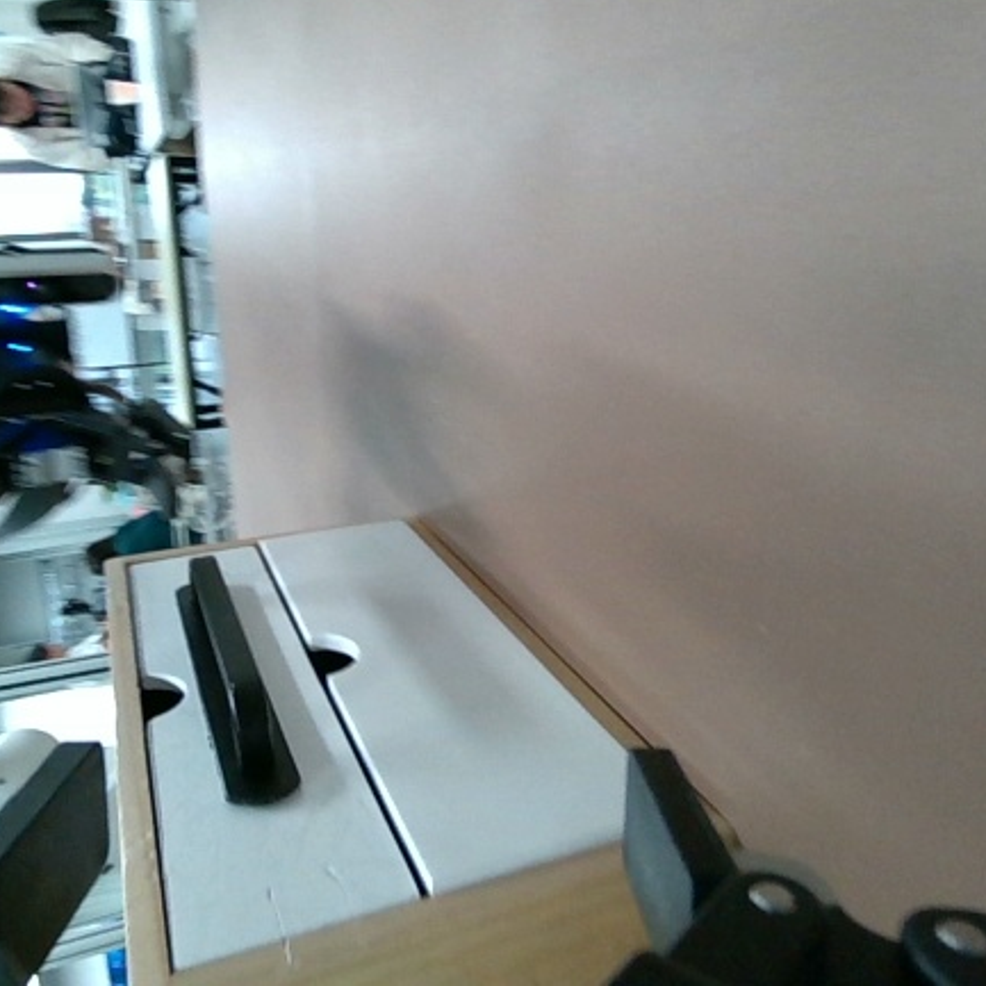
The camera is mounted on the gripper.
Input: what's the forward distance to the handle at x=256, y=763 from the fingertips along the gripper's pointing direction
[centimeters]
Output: 16.5 centimeters.
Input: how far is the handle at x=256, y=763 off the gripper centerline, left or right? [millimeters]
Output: 55 millimeters to the left.
